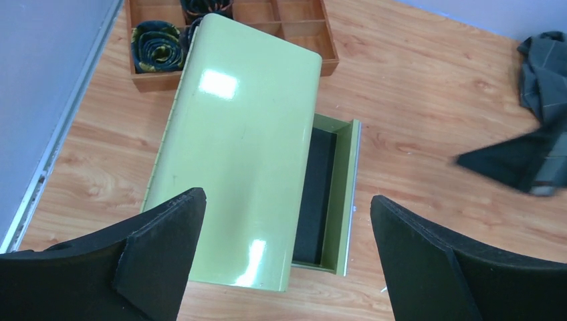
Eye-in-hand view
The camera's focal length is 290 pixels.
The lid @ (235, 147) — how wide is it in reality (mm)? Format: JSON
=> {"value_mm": 147}
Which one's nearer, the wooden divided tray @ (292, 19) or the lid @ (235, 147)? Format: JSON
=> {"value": "lid"}
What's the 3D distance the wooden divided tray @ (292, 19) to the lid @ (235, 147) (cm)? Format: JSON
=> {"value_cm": 38.2}
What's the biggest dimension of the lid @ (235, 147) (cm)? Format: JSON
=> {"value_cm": 27.1}
